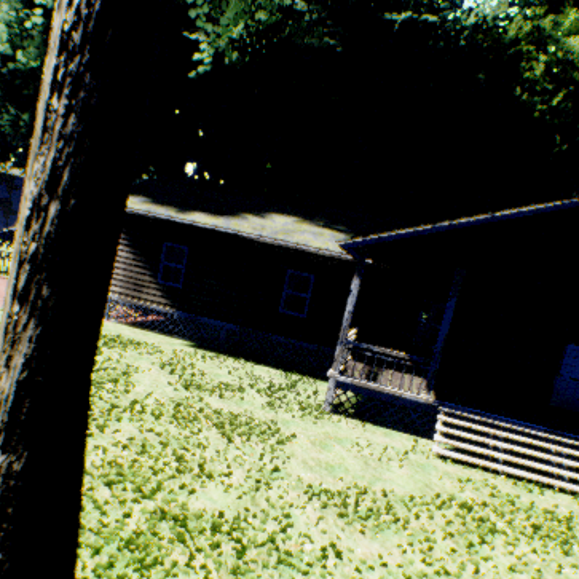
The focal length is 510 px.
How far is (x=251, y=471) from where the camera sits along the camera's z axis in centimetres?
852

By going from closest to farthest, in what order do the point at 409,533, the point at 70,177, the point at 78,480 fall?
the point at 70,177
the point at 78,480
the point at 409,533

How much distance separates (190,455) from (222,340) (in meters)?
11.1

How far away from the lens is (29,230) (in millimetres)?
2396

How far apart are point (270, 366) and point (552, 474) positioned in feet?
33.0

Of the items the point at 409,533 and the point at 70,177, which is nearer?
the point at 70,177

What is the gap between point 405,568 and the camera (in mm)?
6378

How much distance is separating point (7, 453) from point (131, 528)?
4.27m

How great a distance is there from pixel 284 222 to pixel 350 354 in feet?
19.1

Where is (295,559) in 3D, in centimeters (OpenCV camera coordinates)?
(8, 348, 607)

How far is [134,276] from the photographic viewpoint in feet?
67.2

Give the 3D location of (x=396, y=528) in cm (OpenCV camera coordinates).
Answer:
(167, 377, 747)

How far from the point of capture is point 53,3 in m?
20.5

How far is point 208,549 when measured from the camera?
5.89 m

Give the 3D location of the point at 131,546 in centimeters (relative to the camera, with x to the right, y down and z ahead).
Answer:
(-188, 306, 563)

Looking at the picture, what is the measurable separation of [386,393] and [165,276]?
14.8 m

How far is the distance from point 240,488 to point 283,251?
12.3 meters

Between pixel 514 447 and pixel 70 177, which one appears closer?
pixel 70 177

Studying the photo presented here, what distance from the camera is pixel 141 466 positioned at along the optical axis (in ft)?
25.3

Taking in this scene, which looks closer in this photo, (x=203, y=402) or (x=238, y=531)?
(x=238, y=531)

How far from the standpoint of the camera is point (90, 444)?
8312mm

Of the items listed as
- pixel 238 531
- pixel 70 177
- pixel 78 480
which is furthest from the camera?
pixel 238 531

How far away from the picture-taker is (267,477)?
8.30 m
